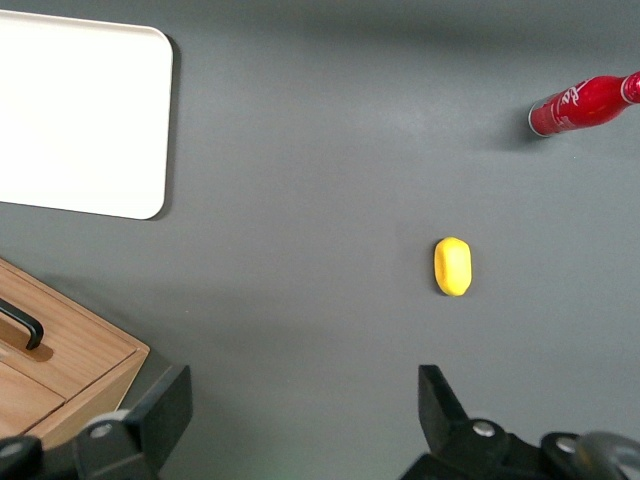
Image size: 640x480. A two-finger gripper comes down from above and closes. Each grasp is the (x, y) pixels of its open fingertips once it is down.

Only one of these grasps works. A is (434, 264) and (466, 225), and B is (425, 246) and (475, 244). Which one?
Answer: B

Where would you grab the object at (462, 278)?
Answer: [[427, 265], [473, 265]]

